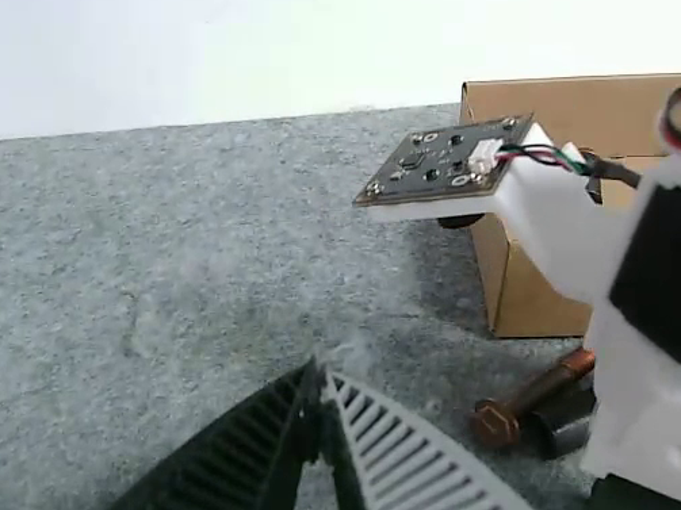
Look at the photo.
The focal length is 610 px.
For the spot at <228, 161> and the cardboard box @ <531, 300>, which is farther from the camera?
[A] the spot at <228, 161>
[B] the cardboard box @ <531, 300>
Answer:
A
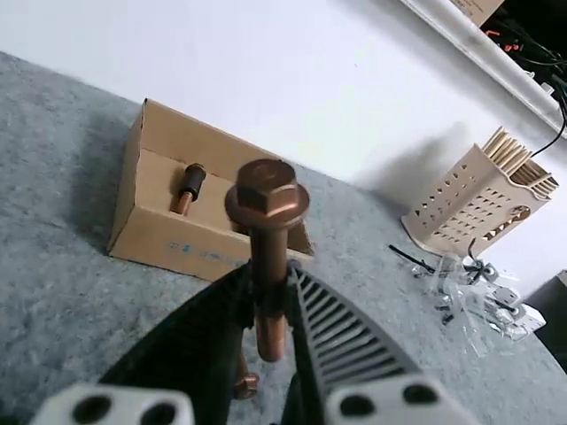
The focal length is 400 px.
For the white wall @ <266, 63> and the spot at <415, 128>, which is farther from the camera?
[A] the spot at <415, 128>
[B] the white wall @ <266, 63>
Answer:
A
